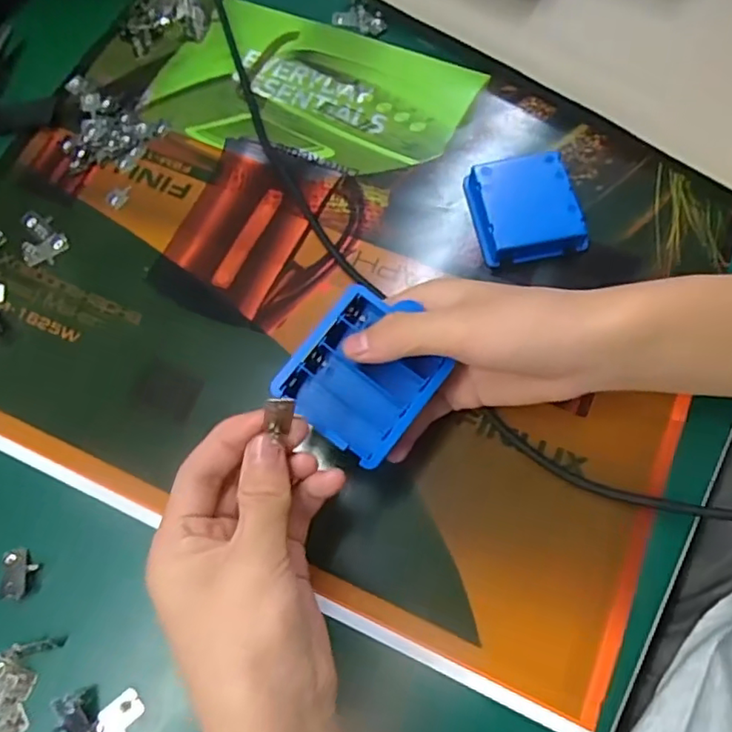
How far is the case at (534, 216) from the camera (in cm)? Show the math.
Edges: (471, 221), (578, 200)
Actual size ≈ 6.9 cm
Apparent size = √((578 − 471)² + (221 − 200)²) = 109 px
Focal length ≈ 590 px
Depth = focal length × actual size ÷ apparent size = 590 × 6.9 ÷ 109 = 37.3 cm
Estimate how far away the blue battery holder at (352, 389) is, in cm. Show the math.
Edges: (421, 304), (317, 433)
Actual size ≈ 8.1 cm
Apparent size = √((421 − 317)² + (433 − 304)²) = 166 px
Depth = focal length × actual size ÷ apparent size = 590 × 8.1 ÷ 166 = 28.8 cm
